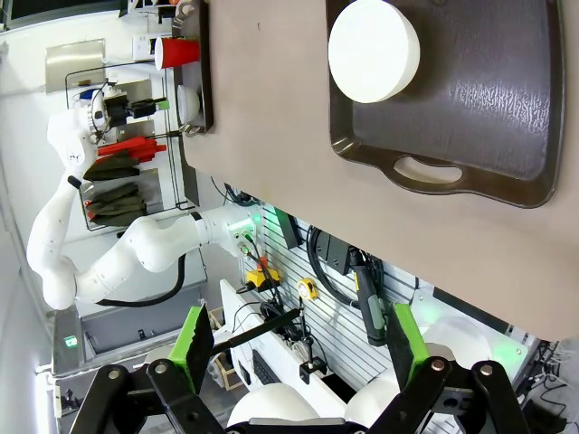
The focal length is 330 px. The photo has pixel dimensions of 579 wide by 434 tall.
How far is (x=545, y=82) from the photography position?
0.20 m

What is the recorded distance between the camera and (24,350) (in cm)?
278.2

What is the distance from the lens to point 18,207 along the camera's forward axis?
10.140 feet

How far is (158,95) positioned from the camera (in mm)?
3690

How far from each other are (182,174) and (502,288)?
4.72 meters

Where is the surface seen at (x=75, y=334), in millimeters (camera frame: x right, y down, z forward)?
(-3380, 1703, 4089)

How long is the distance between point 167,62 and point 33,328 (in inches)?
174.40

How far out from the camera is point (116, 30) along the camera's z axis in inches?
119.12

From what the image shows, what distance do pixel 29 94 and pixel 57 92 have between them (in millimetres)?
379

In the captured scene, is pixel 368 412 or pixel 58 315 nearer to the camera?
pixel 368 412

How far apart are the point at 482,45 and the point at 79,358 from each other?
5.21 metres

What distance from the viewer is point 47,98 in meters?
2.87

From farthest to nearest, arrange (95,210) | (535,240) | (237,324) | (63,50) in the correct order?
(95,210) > (63,50) > (237,324) > (535,240)

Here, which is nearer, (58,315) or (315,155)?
(315,155)

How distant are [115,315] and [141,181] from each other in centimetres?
228.2

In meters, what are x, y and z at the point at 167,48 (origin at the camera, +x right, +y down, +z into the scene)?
(-0.321, -0.446, 0.709)

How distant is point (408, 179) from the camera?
0.33 m

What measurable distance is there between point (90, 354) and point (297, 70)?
567.3 centimetres

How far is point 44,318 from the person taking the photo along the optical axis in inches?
145.55

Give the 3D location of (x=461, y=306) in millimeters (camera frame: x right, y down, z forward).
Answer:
(278, 136, 485)

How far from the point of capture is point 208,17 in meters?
0.69

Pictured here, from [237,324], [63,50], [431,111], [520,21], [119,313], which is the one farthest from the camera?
[119,313]
